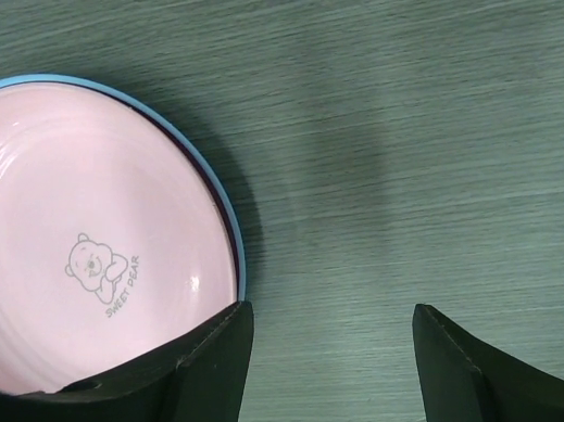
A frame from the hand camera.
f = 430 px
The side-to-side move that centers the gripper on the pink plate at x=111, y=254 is 13 cm to the left.
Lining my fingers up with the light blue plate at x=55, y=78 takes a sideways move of 13 cm to the left.
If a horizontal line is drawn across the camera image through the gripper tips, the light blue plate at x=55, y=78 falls above it.
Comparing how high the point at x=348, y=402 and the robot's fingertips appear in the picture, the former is lower.
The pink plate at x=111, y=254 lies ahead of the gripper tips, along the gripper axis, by 8 cm.
